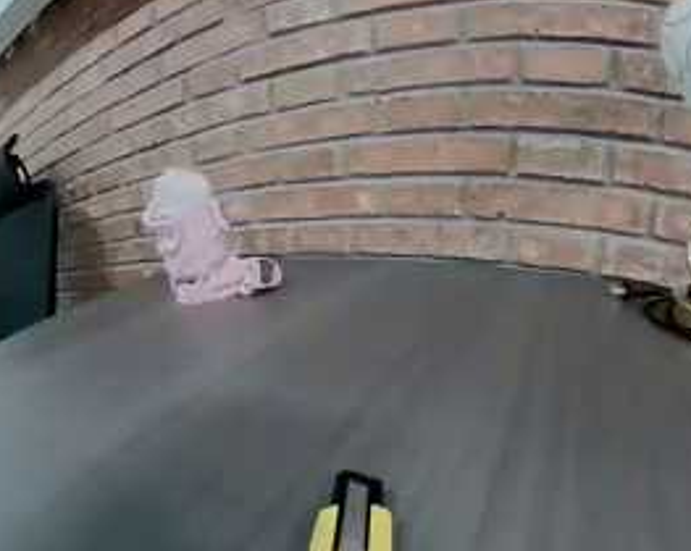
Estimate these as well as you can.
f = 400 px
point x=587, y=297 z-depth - 40.8 centimetres.
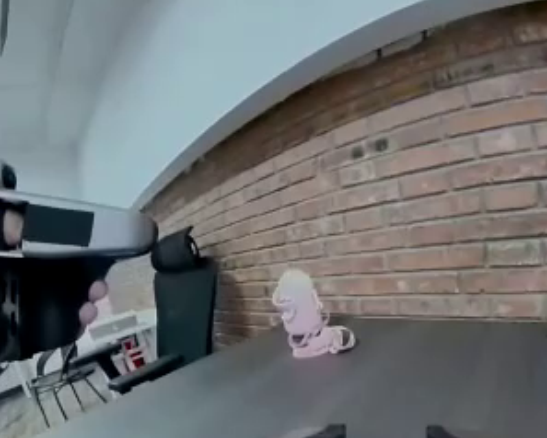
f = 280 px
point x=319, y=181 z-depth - 80.3 centimetres.
